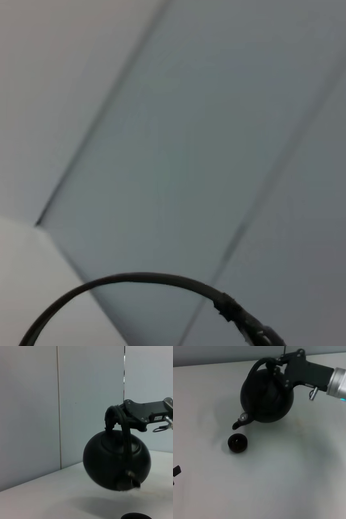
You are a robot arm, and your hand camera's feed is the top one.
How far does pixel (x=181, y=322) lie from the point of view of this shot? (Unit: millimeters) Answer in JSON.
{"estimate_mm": 569}

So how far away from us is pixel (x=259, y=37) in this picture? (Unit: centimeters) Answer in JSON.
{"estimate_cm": 61.5}

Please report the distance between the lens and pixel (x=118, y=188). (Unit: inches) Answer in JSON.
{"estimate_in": 28.7}

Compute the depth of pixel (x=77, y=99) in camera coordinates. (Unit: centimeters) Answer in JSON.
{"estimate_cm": 79.8}

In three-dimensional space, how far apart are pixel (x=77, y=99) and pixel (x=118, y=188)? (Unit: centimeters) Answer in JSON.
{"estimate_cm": 17.6}

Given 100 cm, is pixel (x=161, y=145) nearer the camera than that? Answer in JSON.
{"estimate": true}

